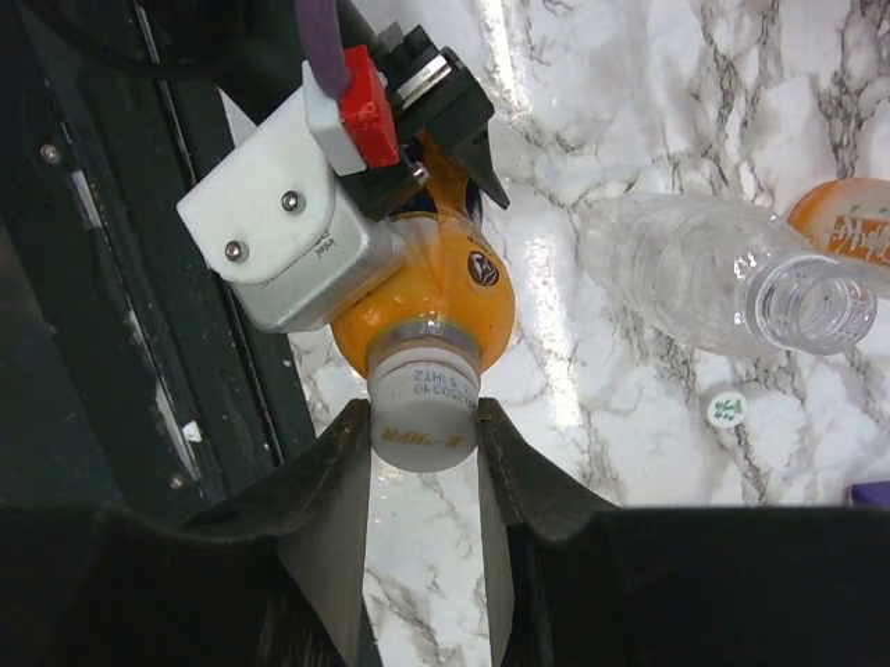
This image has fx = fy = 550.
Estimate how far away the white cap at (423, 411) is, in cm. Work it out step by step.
Actual span ≈ 3.4 cm
Edges: (423, 348), (423, 471)
Span in pixels = 471 − 348 = 123 px
Distance from the camera = focal length × actual span / span in pixels = 550 × 3.4 / 123 = 15.2 cm
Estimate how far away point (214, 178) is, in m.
0.137
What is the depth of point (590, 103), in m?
0.333
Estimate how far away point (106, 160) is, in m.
0.344
